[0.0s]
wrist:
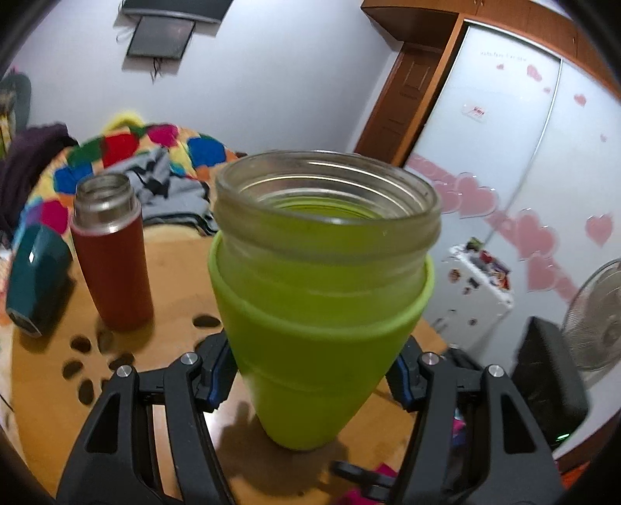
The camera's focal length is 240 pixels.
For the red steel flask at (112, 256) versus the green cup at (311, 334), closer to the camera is the green cup.
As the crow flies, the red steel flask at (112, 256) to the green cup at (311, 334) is 5.9 in.
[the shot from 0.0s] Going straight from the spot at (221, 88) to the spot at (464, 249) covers 71.1 in.
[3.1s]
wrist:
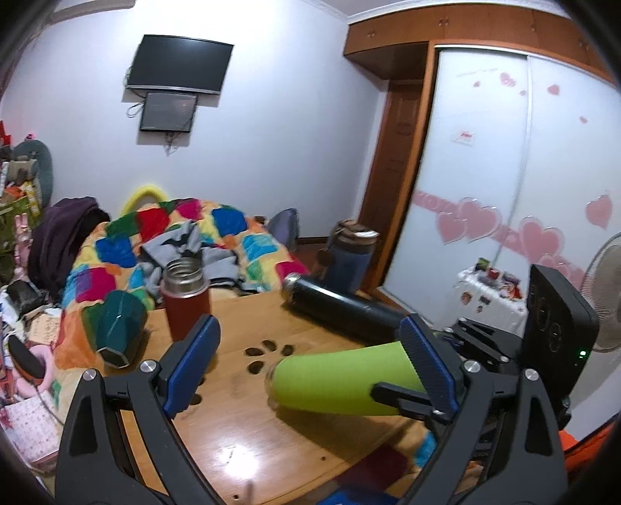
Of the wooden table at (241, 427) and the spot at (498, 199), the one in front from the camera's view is the wooden table at (241, 427).
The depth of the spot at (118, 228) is 24.9 in.
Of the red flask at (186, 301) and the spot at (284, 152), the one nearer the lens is the red flask at (186, 301).
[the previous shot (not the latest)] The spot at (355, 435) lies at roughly 6.2 in from the camera.
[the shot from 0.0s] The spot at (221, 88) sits 53.0 in from the camera.
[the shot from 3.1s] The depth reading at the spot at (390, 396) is 5.1 in.
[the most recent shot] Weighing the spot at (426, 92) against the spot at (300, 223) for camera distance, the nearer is the spot at (426, 92).
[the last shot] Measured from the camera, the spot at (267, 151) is 74.3 in away.
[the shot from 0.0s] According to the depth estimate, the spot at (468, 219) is 44.4 in from the camera.
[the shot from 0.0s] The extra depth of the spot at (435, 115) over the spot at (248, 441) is 41.0 in.
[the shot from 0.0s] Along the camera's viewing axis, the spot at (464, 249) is 33.5 in out.
